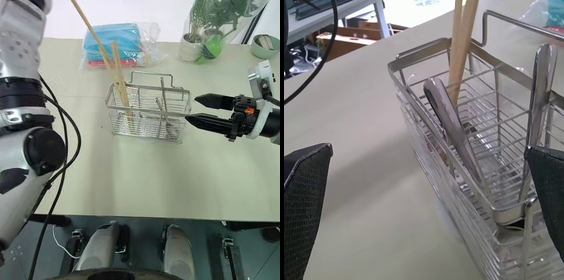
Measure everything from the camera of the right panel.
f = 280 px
Q1. Using depth, how far is the spot at pixel 320,179 from the spot at pixel 471,156, in inches? Round it. Digits only.
A1. 5

Q2. Using depth, how far is the spot at pixel 408,180 from the spot at pixel 513,157, in inches? Round it. Digits only.
A2. 5

Q3. Using depth, how far is the spot at pixel 364,190 from the darker utensil at 451,127, in inches? Round it. Digits only.
A3. 9

Q4. Using depth, how far is the spot at pixel 287,173 from the spot at pixel 399,241, in inches? Round it. Digits only.
A4. 10

